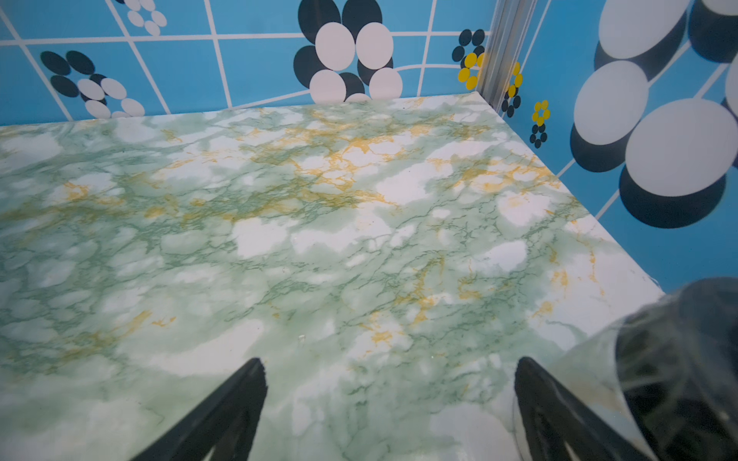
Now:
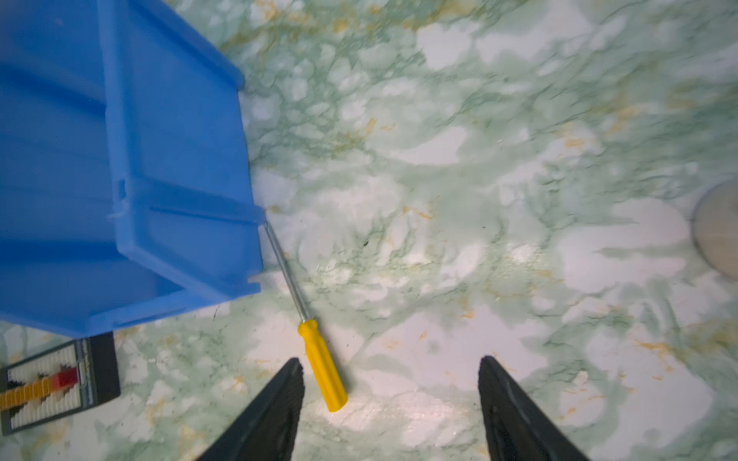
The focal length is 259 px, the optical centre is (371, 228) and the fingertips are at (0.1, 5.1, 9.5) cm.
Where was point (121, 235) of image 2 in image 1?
out of view
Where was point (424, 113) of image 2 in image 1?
[217, 304]
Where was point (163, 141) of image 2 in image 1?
out of view
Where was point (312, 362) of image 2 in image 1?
out of view
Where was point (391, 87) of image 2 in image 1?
[187, 274]
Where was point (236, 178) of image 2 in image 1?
out of view
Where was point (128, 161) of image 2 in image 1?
out of view
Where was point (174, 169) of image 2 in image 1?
out of view
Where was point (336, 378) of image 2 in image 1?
out of view
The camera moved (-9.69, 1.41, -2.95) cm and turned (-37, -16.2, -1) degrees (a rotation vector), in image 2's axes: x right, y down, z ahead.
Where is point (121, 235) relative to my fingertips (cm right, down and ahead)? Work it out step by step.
In image 1: out of view, so can't triangulate
Estimated depth ≈ 13.6 cm
Right of the camera = (x - centre x) · depth / focal length = (121 - 371) · 13.6 / 259 = -13.1 cm
Down from the camera = (y - centre y) · depth / focal length = (235 - 228) · 13.6 / 259 = 0.4 cm
From the fingertips = (right, down, depth) - fingertips = (-13.1, 0.4, 13.6) - (0.1, 5.1, 9.5) = (-13.2, -4.7, 4.1) cm
Between the fingers? no
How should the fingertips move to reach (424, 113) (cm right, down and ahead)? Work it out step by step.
In image 1: (217, 304)
Lens distortion: small
Corrected for the turn = (217, 304) rotated by (37, 16.2, 1) degrees = (303, 128)
Shift in x = 303 - 424 = -121 px
Pixels from centre = 303 - 371 = -68 px
Depth = (focal length · move right - pixels from centre · move ahead) / shift = (259 · (-9.69) - (-68) · (-2.95)) / (-121) = (-2509.71 - 200.6) / (-121) = -2710.31 / (-121) = 22.4 cm
Right of the camera ≈ 4.5 cm
Down from the camera ≈ -9.3 cm
From the fingertips = (right, down, depth) - fingertips = (4.5, -9.3, 22.4) - (0.1, 5.1, 9.5) = (4.4, -14.4, 12.9) cm
Between the fingers? no
